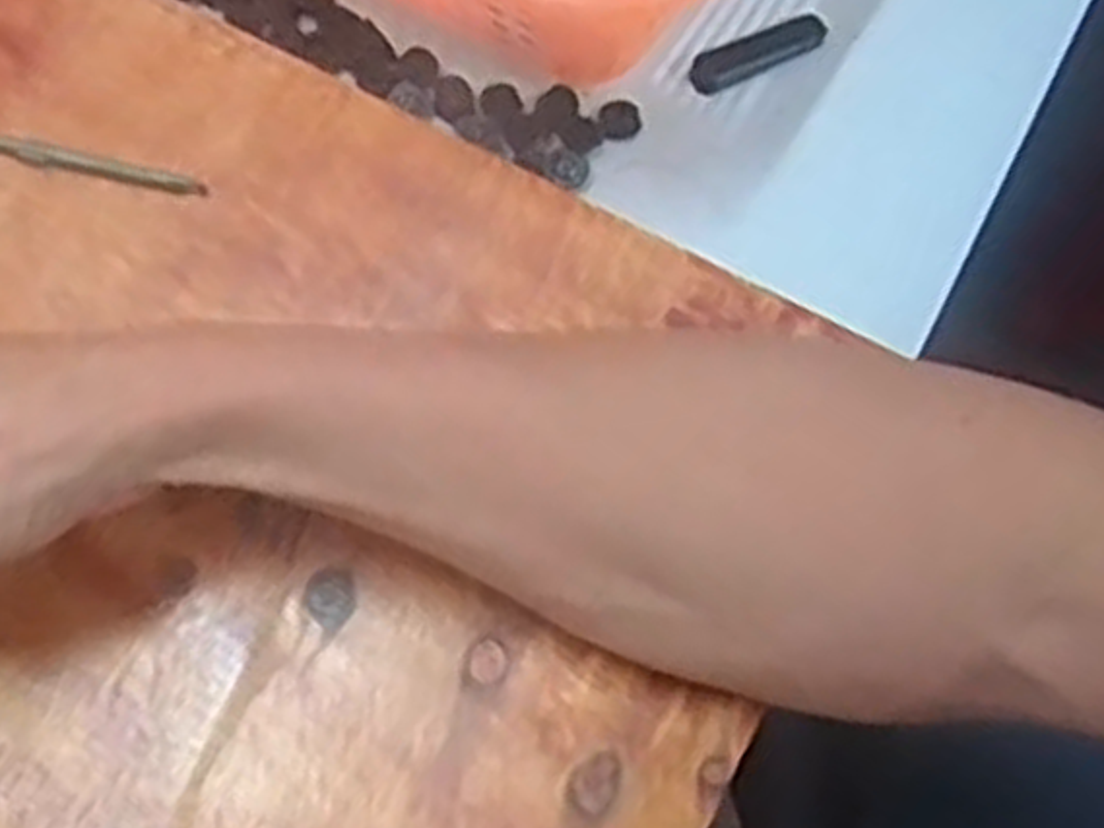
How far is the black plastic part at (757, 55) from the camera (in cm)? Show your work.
Edge pixels: (687, 82), (825, 23)
True size ≈ 5.1 cm
Apparent size = √((825 - 687)² + (82 - 23)²) = 150 px
Focal length ≈ 1450 px
Depth = focal length × true size / apparent size = 1450 × 5.1 / 150 = 49.3 cm
